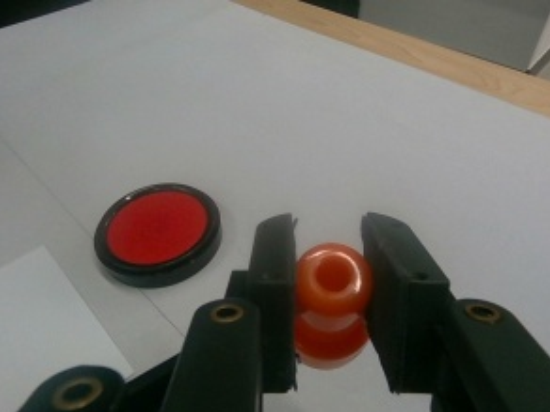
(1) How broad is the red disc at <157, 230>?
Solution: The red disc at <157, 230>: about 5.5cm.
(2) I want to know how far the paper sheet at <16, 330> is from the red disc at <157, 230>.
Solution: Best guess: 8.2cm.
